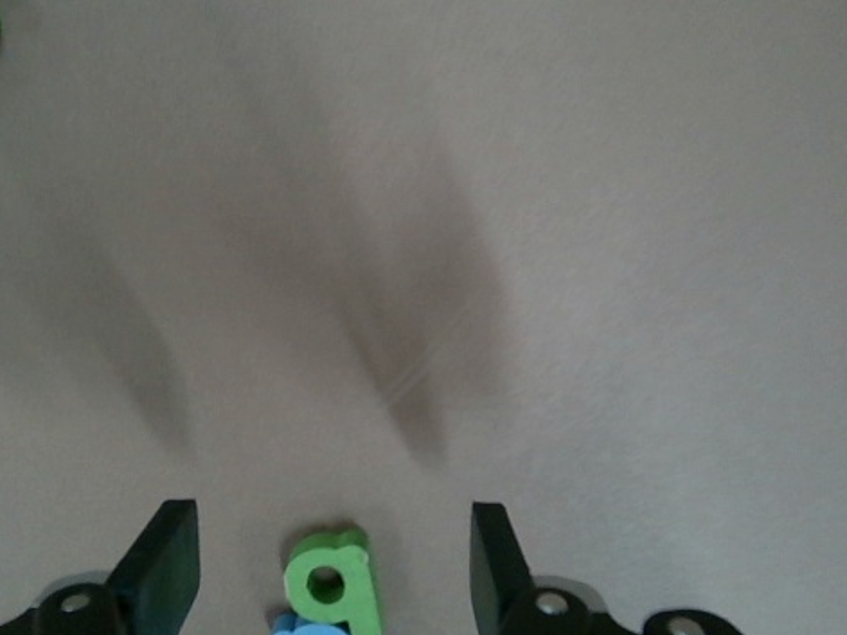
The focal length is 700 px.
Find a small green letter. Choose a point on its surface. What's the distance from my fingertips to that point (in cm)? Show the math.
Where the fingertips would meet: pixel (332, 559), depth ~ 16.4 cm
Small green letter: pixel (328, 576), depth ~ 19.5 cm
Forward = object depth - fingertip depth = 19.5 - 16.4 = 3.1 cm
Right of the fingertips ~ -0.3 cm
Down from the fingertips ~ 1.7 cm
Distance = sqrt(forward**2 + right**2 + down**2) = sqrt(3.1**2 + (-0.3)**2 + 1.7**2) = 3.5 cm
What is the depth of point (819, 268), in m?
0.17
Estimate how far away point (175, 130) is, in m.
0.17
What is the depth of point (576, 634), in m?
0.11
